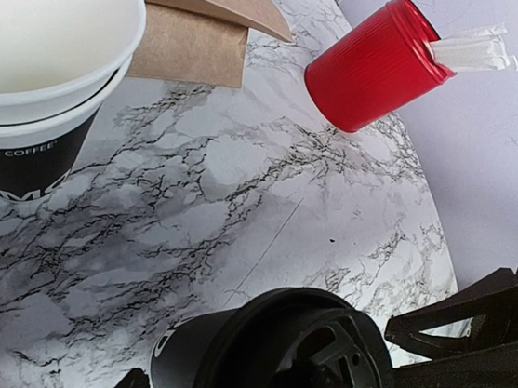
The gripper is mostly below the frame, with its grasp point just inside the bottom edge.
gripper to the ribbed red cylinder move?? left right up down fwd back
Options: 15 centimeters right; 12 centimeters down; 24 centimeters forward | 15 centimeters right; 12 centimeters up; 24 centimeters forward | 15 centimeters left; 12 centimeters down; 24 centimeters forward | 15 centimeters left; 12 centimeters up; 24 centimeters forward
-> 15 centimeters right; 12 centimeters up; 24 centimeters forward
